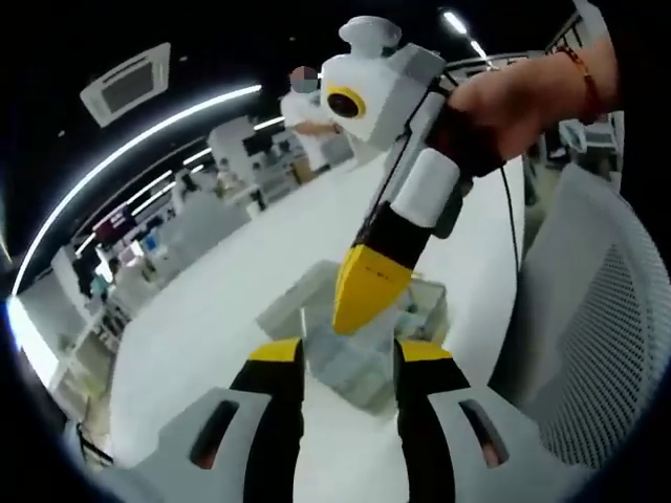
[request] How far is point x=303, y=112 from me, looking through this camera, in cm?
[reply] 143.8
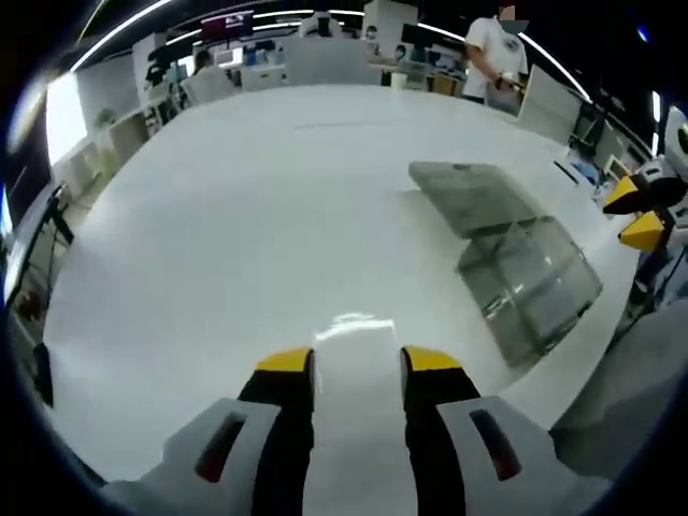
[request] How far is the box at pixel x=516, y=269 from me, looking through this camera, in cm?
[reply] 17.8
